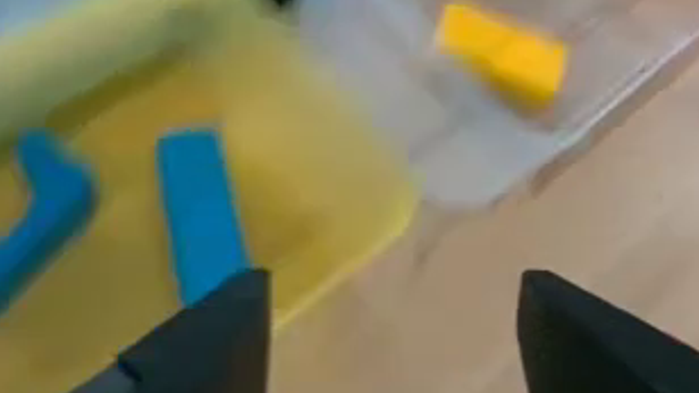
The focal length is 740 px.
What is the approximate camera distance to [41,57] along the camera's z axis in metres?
0.25

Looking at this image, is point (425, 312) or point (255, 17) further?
point (425, 312)

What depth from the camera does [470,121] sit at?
0.34 metres

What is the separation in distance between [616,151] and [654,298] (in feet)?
0.24

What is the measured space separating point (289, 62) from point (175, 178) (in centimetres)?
6.2

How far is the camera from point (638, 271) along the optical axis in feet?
1.08

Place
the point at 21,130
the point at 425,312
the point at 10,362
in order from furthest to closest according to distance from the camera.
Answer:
1. the point at 425,312
2. the point at 21,130
3. the point at 10,362

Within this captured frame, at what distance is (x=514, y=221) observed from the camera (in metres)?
0.32

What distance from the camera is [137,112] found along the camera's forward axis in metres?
0.30

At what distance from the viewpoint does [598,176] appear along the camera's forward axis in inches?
13.64

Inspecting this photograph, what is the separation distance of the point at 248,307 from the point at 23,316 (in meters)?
0.20

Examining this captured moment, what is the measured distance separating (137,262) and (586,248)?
0.631 feet

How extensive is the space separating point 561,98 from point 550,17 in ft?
0.16

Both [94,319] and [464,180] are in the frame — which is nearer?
[94,319]

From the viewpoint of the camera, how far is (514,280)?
1.025 feet

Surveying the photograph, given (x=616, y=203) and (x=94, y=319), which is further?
(x=616, y=203)

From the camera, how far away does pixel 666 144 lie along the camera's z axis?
0.36 m

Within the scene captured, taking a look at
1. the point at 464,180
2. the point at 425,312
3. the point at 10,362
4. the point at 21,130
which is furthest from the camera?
the point at 464,180

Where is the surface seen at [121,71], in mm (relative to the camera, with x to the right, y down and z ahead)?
(-90, -49, 286)

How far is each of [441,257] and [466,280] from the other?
0.045 ft

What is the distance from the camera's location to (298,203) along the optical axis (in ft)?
0.99

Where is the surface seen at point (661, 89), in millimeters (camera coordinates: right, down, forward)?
(161, -55, 380)

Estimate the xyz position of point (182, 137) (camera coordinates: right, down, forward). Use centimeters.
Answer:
(-6.5, -2.3, 28.4)
